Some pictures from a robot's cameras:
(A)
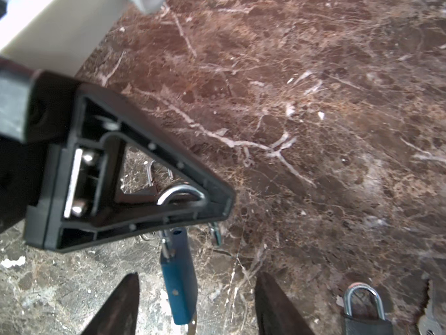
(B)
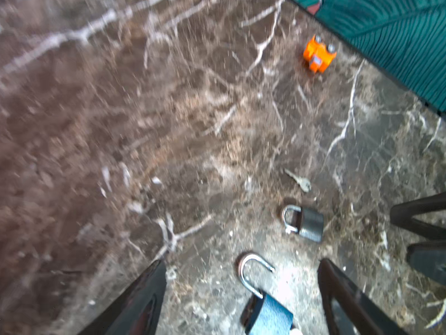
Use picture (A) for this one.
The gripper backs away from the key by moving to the left.
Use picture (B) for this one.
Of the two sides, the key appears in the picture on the right.
